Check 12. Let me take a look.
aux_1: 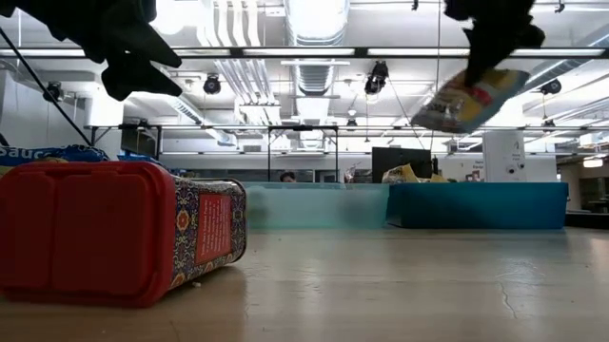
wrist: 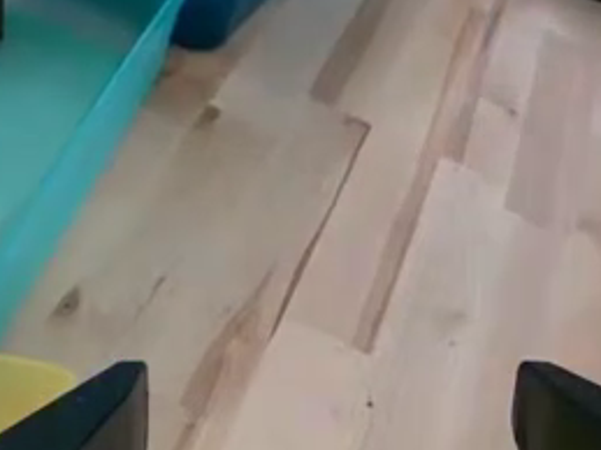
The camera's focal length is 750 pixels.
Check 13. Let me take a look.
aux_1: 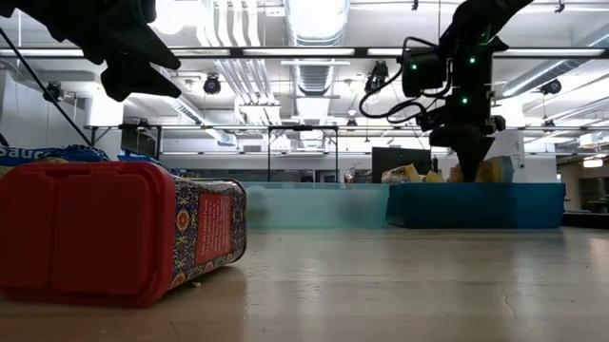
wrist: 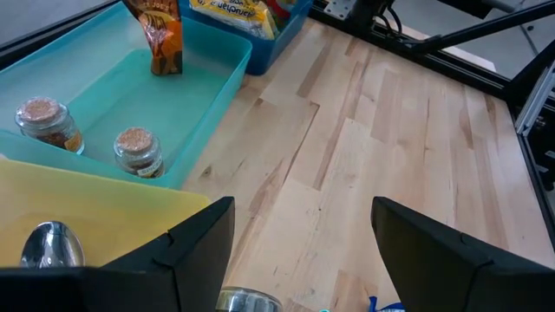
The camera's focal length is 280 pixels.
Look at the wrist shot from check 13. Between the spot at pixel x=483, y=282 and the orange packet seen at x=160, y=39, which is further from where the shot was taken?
the orange packet seen at x=160, y=39
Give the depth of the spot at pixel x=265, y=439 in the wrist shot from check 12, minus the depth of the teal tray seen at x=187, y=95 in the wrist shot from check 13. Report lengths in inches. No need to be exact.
-3 inches
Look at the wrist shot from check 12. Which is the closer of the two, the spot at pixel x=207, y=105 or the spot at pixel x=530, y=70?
the spot at pixel x=207, y=105
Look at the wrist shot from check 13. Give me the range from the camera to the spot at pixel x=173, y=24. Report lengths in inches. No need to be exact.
approximately 14 inches
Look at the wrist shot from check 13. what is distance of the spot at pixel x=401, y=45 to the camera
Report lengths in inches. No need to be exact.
approximately 24 inches
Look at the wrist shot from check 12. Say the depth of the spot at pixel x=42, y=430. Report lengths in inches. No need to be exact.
approximately 3 inches
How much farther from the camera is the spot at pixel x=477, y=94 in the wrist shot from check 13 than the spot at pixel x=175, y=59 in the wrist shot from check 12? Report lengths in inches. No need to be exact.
6 inches
